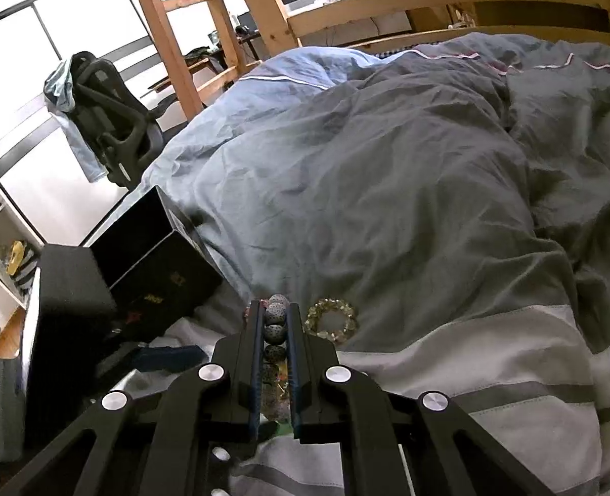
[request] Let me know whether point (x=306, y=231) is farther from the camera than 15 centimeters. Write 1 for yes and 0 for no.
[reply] 1
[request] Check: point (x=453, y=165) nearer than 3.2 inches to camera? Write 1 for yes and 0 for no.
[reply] 0
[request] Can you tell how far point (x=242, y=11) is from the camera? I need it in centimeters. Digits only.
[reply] 172
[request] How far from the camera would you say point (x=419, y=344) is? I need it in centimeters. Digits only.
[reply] 15
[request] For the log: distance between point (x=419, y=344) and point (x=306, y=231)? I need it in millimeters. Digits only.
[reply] 135
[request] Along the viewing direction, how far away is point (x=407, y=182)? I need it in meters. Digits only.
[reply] 0.20
